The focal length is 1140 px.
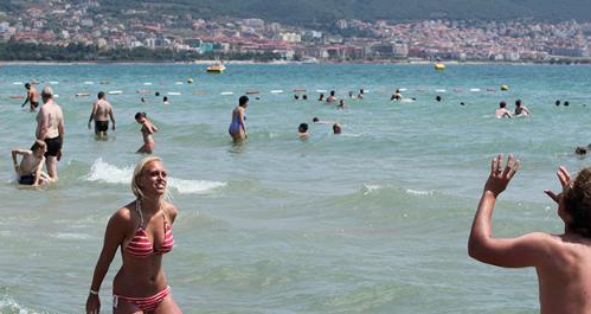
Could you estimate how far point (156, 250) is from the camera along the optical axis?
19.3ft

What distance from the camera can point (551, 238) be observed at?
13.0 ft

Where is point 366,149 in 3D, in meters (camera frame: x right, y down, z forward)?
(1.50, -0.15, 24.21)

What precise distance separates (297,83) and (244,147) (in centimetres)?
5333

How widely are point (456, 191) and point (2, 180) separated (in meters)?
6.87

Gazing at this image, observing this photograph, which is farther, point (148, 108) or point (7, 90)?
point (7, 90)

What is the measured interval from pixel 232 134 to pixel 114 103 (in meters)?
22.1

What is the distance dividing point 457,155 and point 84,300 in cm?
1522

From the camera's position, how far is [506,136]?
27646 millimetres

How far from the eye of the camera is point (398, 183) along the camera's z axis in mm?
18212

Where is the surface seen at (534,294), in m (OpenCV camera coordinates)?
(1.87, 1.07, 8.94)

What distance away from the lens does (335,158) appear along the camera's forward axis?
73.3 ft

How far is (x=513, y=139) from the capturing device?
88.2 feet

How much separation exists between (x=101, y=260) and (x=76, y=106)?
3722cm

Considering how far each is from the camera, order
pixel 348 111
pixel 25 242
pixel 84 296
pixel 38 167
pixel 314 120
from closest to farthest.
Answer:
pixel 84 296 → pixel 25 242 → pixel 38 167 → pixel 314 120 → pixel 348 111

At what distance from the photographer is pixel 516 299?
8763 millimetres

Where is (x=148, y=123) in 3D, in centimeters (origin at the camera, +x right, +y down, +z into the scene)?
(-279, -63, 2171)

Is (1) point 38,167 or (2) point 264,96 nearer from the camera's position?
(1) point 38,167

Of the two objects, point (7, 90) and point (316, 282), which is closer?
point (316, 282)

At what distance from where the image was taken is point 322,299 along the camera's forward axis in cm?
893

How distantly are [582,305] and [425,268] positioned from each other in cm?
626

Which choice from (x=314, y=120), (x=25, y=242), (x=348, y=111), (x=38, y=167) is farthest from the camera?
(x=348, y=111)

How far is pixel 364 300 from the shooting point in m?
8.85
